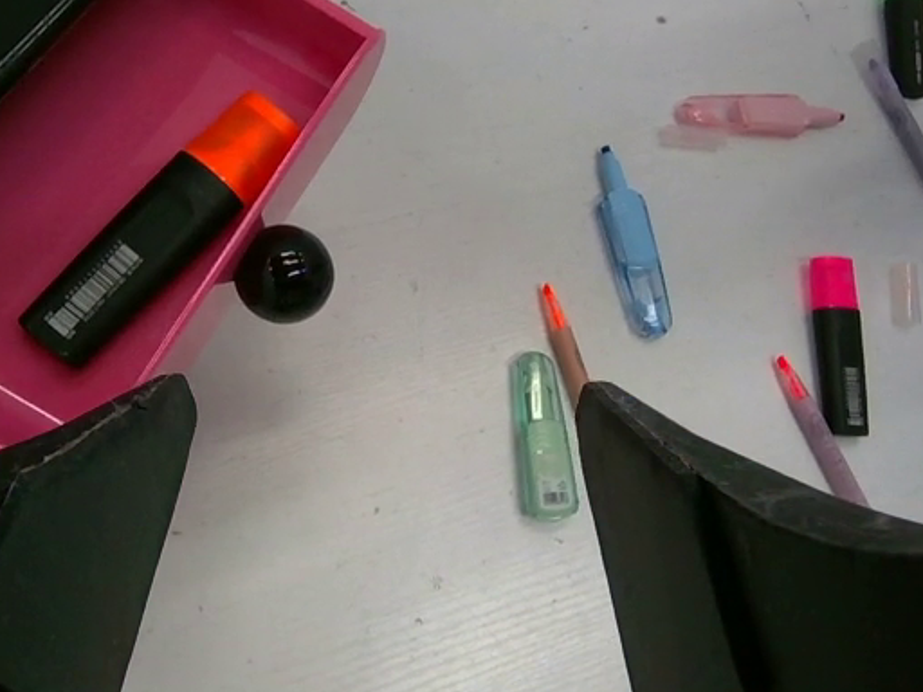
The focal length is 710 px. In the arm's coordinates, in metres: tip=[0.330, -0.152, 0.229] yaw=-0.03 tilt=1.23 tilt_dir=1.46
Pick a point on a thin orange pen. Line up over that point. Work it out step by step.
Thin orange pen: pixel (566, 350)
Spot straight below the gripper: (314, 490)
Error right in the picture: about 0.131 m
Error up in the picture: about 0.074 m
Picture right, in the arm's axes = (cos(yaw), sin(yaw)) = (cos(-0.03), sin(-0.03)) = (1.000, -0.030)
Picture up, in the arm's axes = (-sin(yaw), cos(yaw)) = (0.030, 1.000)
Move = error right * picture right + error up * picture up = 0.131 * (1.000, -0.030) + 0.074 * (0.030, 1.000) = (0.133, 0.070) m
Goal = tip + move = (0.330, -0.152) + (0.133, 0.070) = (0.463, -0.082) m
Length of the move = sqrt(0.133^2 + 0.070^2) = 0.150 m
Lined up already (within 0.02 m)? 0.150 >= 0.02, so no
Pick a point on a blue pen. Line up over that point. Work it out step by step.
Blue pen: pixel (626, 220)
Spot straight below the gripper: (314, 490)
Error right in the picture: about 0.169 m
Error up in the picture: about 0.150 m
Picture right, in the arm's axes = (cos(yaw), sin(yaw)) = (cos(-0.03), sin(-0.03)) = (1.000, -0.030)
Picture up, in the arm's axes = (-sin(yaw), cos(yaw)) = (0.030, 1.000)
Move = error right * picture right + error up * picture up = 0.169 * (1.000, -0.030) + 0.150 * (0.030, 1.000) = (0.174, 0.145) m
Goal = tip + move = (0.330, -0.152) + (0.174, 0.145) = (0.504, -0.007) m
Length of the move = sqrt(0.174^2 + 0.145^2) = 0.226 m
Lined up already (within 0.02 m)? 0.226 >= 0.02, so no
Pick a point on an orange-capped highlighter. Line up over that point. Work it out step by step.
Orange-capped highlighter: pixel (222, 173)
Spot straight below the gripper: (314, 490)
Error right in the picture: about -0.043 m
Error up in the picture: about 0.084 m
Picture right, in the arm's axes = (cos(yaw), sin(yaw)) = (cos(-0.03), sin(-0.03)) = (1.000, -0.030)
Picture up, in the arm's axes = (-sin(yaw), cos(yaw)) = (0.030, 1.000)
Move = error right * picture right + error up * picture up = -0.043 * (1.000, -0.030) + 0.084 * (0.030, 1.000) = (-0.040, 0.085) m
Goal = tip + move = (0.330, -0.152) + (-0.040, 0.085) = (0.290, -0.067) m
Length of the move = sqrt((-0.040)^2 + 0.085^2) = 0.094 m
Lined up already (within 0.02 m)? 0.094 >= 0.02, so no
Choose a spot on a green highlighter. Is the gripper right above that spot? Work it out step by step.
Green highlighter: pixel (541, 431)
Spot straight below the gripper: (314, 490)
Error right in the picture: about 0.113 m
Error up in the picture: about 0.029 m
Picture right, in the arm's axes = (cos(yaw), sin(yaw)) = (cos(-0.03), sin(-0.03)) = (1.000, -0.030)
Picture up, in the arm's axes = (-sin(yaw), cos(yaw)) = (0.030, 1.000)
Move = error right * picture right + error up * picture up = 0.113 * (1.000, -0.030) + 0.029 * (0.030, 1.000) = (0.114, 0.026) m
Goal = tip + move = (0.330, -0.152) + (0.114, 0.026) = (0.444, -0.126) m
Length of the move = sqrt(0.114^2 + 0.026^2) = 0.117 m
Lined up (within 0.02 m)? 0.117 >= 0.02, so no
